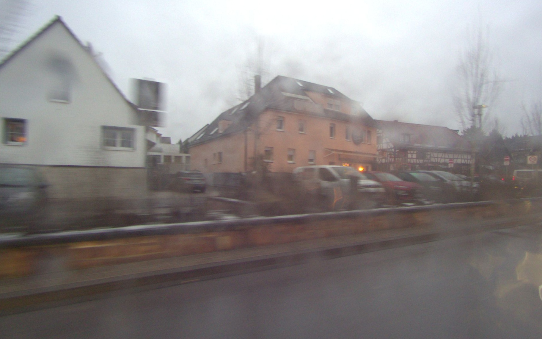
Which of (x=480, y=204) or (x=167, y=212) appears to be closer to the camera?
(x=167, y=212)

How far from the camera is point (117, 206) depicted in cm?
476

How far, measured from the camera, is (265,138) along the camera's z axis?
24.6m

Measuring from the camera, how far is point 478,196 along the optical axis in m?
10.5

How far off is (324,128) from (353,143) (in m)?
4.49

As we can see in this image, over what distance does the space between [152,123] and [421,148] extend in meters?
44.1

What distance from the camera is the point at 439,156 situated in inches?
1647

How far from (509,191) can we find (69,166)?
20948 millimetres

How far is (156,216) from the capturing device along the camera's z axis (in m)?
5.01

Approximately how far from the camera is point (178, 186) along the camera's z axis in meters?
5.22

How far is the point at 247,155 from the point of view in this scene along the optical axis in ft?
77.3

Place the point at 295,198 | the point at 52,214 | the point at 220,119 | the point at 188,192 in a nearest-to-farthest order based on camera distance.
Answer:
the point at 52,214 < the point at 188,192 < the point at 295,198 < the point at 220,119

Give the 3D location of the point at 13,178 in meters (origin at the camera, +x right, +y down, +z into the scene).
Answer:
(-3.73, 0.13, 4.23)

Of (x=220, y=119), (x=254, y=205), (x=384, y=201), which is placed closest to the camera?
(x=254, y=205)

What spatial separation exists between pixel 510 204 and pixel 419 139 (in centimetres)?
4325

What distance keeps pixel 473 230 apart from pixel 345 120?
23.0m

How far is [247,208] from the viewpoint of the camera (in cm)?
644

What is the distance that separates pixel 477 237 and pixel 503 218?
11.7 ft

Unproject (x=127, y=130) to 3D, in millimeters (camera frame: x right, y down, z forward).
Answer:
(-8606, -2250, 17468)

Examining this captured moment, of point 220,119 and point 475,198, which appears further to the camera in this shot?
point 220,119

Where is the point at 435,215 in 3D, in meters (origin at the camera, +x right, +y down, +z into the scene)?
(4.65, 1.24, 8.29)

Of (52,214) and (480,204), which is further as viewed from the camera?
(480,204)

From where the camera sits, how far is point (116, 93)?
17.0 metres
